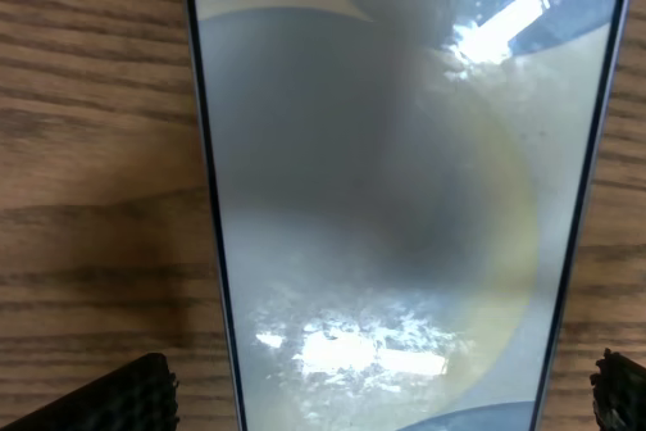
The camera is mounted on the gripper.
Prompt: how far is the hand from the phone at the finger tips
(1) 9 inches (2) 1 inch (3) 5 inches (4) 2 inches
Response: (4)

